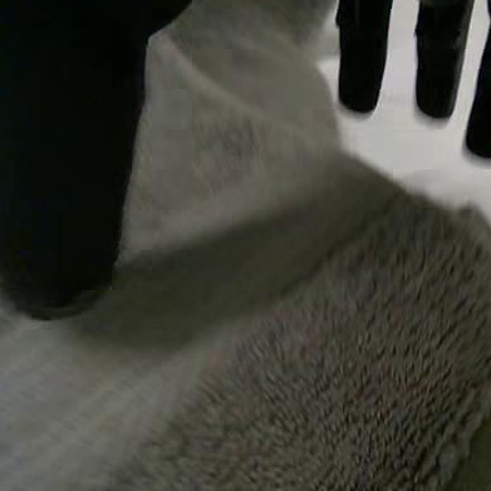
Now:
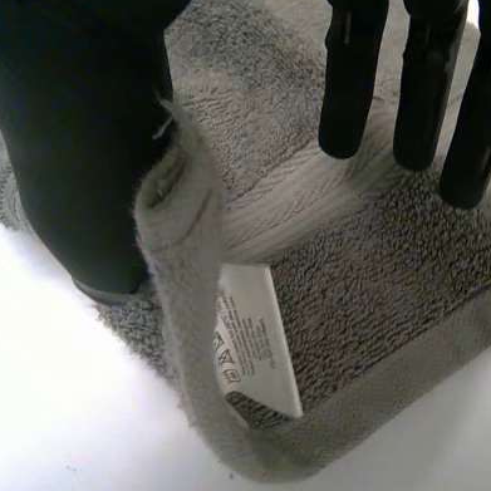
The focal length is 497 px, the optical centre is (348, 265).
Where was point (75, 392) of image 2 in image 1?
out of view
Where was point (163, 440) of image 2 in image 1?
out of view
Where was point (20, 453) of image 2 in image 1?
out of view
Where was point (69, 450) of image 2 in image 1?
out of view
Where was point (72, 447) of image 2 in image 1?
out of view
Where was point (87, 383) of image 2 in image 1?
out of view
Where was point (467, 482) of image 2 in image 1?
out of view
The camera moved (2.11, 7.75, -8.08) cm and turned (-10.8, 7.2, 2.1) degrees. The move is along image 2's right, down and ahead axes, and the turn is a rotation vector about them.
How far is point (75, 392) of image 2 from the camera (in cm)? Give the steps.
Same point in image 1: out of view, so can't triangulate
Depth ≈ 14.8 cm
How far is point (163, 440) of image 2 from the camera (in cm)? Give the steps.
Same point in image 1: out of view, so can't triangulate
Depth ≈ 14.6 cm
